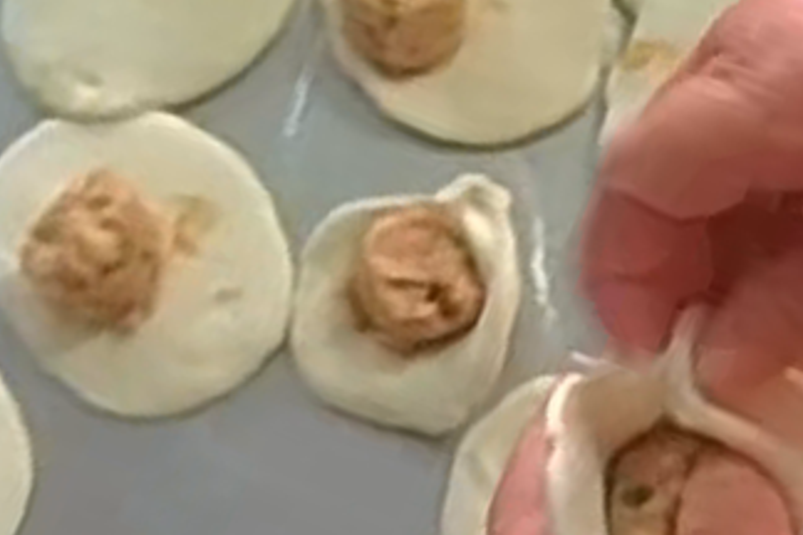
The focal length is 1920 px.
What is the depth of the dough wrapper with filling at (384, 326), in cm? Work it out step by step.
Endpoints: (444, 187), (444, 438)
Physical span ≈ 7.6 cm
Span in the image = 438 − 187 = 251 px
Depth = focal length × physical span / span in the image = 1920 × 7.6 / 251 = 58.1 cm
